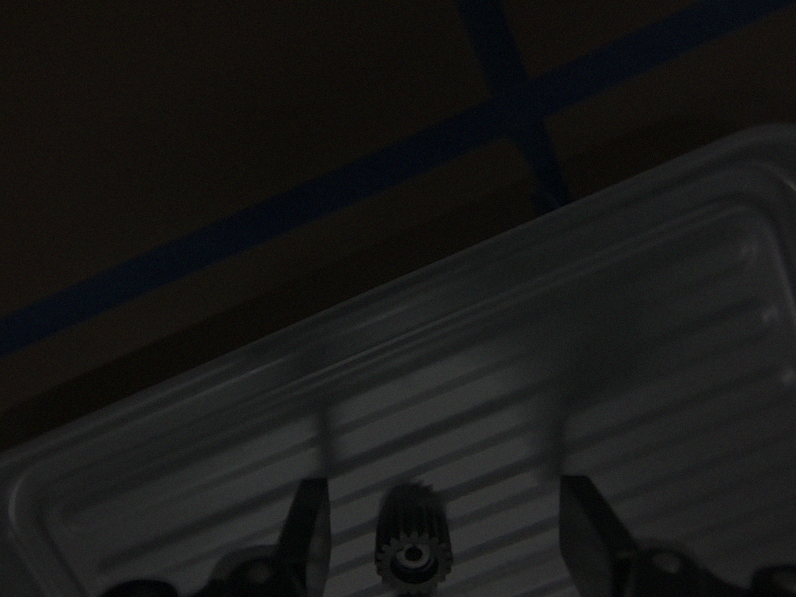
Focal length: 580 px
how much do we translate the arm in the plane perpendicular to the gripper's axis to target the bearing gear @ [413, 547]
0.008 m left, 0.012 m down

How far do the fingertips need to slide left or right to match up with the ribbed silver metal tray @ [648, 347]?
0.056 m right

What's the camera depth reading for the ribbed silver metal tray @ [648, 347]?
0.158 m

